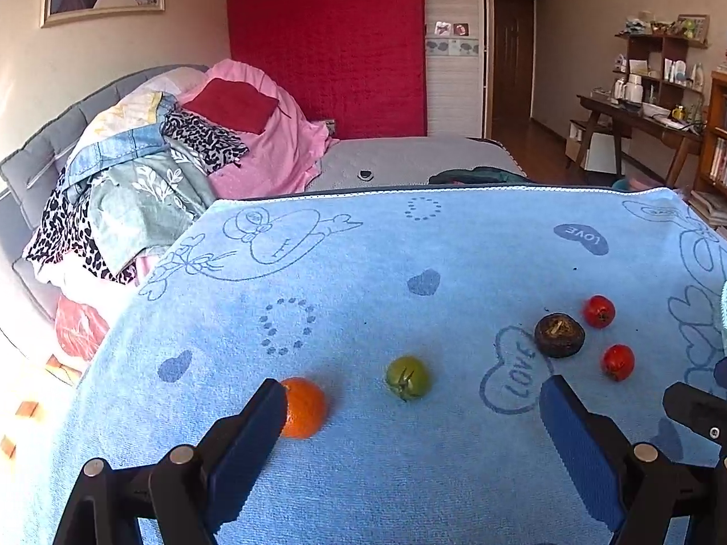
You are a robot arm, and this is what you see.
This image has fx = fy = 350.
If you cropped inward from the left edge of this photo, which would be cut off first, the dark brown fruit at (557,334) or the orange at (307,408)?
The orange.

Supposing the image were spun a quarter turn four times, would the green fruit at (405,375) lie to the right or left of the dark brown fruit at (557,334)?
Left.

